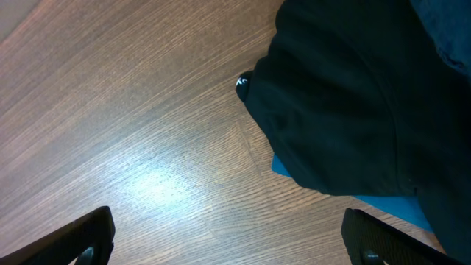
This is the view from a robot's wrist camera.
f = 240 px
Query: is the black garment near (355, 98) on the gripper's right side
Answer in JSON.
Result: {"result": true}
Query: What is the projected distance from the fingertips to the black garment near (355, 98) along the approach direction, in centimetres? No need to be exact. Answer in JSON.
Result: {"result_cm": 11}
